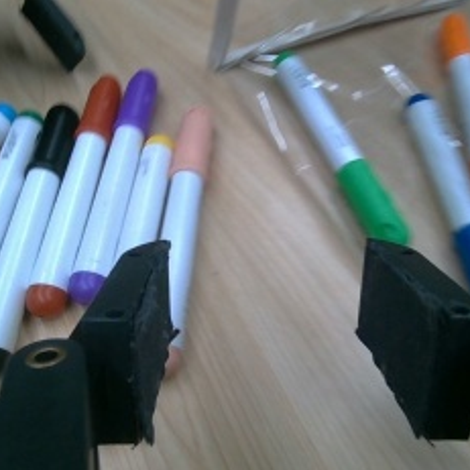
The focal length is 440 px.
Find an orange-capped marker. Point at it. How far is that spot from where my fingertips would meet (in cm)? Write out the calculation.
Where the fingertips would meet: at (264, 268), depth ≈ 11.2 cm
Orange-capped marker: at (51, 271), depth ≈ 16.9 cm
Forward = object depth - fingertip depth = 16.9 - 11.2 = 5.7 cm
Right of the fingertips ≈ -7.7 cm
Down from the fingertips ≈ 0.5 cm
Total distance = √(forward² + right² + down²) = √(5.7² + (-7.7)² + 0.5²) = 9.6 cm
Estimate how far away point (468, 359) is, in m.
0.072
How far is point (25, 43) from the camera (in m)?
0.268
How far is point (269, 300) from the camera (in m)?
0.183
